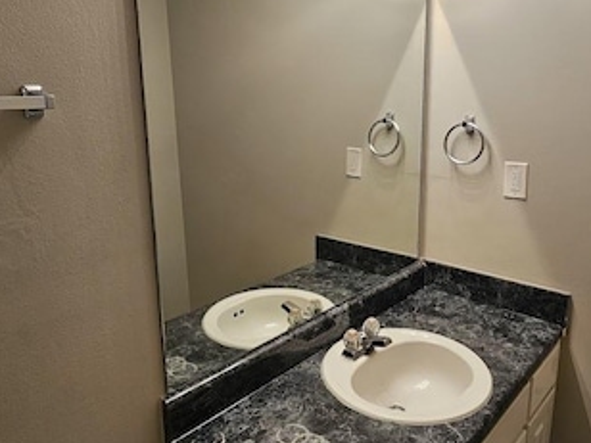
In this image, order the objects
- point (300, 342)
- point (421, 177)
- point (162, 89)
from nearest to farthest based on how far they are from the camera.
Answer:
point (162, 89), point (300, 342), point (421, 177)

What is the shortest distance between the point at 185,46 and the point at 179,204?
356mm

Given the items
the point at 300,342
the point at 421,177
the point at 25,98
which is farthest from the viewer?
the point at 421,177

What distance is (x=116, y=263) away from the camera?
3.44 ft

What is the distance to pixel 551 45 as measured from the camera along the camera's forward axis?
58.7 inches

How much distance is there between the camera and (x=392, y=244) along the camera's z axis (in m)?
1.84

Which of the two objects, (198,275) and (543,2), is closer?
(198,275)

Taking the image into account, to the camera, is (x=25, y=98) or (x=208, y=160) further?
(x=208, y=160)

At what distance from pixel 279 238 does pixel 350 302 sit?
1.03 feet

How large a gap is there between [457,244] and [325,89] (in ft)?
2.50

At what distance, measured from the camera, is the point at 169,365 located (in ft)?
4.01

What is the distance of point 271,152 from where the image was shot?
1.47m

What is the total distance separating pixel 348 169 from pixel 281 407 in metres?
0.80

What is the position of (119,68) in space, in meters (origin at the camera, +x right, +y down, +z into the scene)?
(-0.33, -0.30, 0.99)

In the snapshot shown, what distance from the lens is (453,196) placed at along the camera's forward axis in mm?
1814

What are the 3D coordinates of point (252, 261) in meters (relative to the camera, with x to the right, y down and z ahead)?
(-0.11, 0.11, 1.45)

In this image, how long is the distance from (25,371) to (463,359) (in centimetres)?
110

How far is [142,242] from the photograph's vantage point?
3.56 feet

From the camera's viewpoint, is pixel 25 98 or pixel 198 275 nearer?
pixel 25 98

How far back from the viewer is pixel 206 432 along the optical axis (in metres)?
1.22

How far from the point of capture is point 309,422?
1207mm

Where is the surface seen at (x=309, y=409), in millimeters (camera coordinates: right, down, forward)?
(42, 452, 1254)

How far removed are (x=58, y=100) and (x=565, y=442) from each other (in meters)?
1.88
